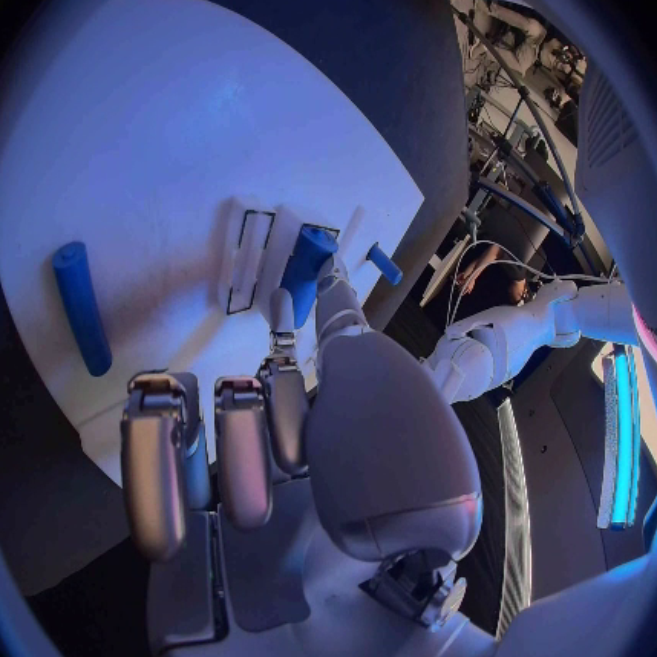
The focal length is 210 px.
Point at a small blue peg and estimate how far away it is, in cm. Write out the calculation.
Position in the image: (385, 265)
Endpoints: (369, 248), (400, 279)
Span in pixels = √((400 − 369)² + (279 − 248)²) = 44 px
Actual span ≈ 4.3 cm
Distance = focal length × actual span ÷ span in pixels = 210 × 4.3 ÷ 44 = 20.5 cm
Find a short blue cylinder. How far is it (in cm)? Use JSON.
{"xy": [307, 264], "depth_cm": 11.8}
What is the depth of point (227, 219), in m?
0.091
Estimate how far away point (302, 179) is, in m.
0.107
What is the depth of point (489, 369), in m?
0.262
